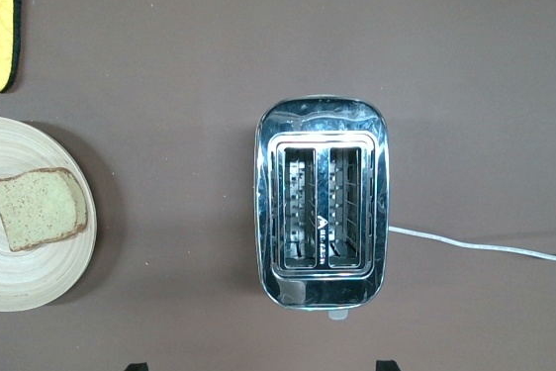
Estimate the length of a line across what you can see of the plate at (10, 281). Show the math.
Actual span ≈ 28.4 cm
Edge pixels: (33, 128), (33, 308)
Span in pixels = 308 - 128 = 180 px
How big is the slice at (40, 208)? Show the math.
Actual span ≈ 11.0 cm
Edge pixels: (30, 171), (50, 242)
Span in pixels = √((50 - 30)² + (242 - 171)²) = 74 px
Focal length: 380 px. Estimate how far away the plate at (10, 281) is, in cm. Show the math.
Depth = focal length × actual span / span in pixels = 380 × 28.4 / 180 = 60.0 cm
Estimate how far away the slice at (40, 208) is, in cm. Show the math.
Depth = focal length × actual span / span in pixels = 380 × 11.0 / 74 = 56.5 cm
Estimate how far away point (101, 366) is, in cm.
66.4
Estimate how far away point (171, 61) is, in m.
0.586
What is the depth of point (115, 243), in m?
0.632
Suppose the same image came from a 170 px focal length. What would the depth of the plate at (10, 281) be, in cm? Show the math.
Depth = focal length × actual span / span in pixels = 170 × 28.4 / 180 = 26.8 cm
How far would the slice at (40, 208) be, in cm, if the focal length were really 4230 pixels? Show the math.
Depth = focal length × actual span / span in pixels = 4230 × 11.0 / 74 = 628.8 cm
